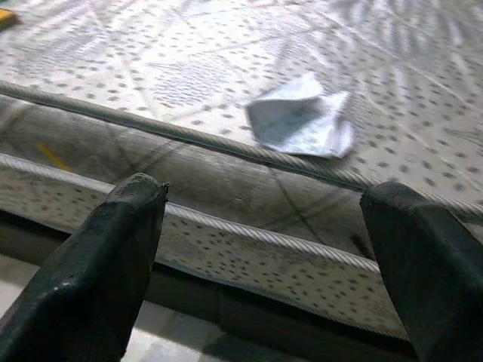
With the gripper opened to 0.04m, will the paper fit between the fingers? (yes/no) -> no
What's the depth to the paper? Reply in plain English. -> Somewhere near 0.247m.
